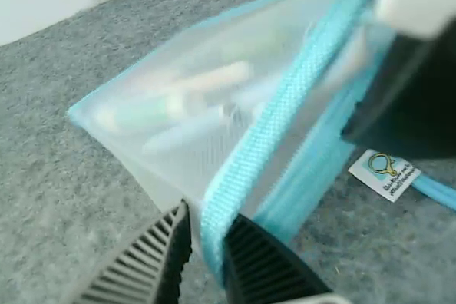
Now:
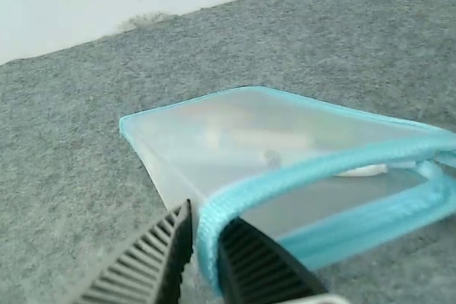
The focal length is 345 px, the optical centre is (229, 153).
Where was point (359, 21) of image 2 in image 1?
out of view
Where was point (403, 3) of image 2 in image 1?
out of view
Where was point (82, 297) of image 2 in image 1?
on the gripper
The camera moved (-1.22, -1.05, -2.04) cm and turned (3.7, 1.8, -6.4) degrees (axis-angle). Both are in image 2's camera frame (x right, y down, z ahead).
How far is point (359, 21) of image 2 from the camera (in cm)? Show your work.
Match in image 1: out of view, so can't triangulate
Depth: about 31.3 cm
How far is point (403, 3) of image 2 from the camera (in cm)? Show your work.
Match in image 1: out of view, so can't triangulate
Depth: about 31.9 cm
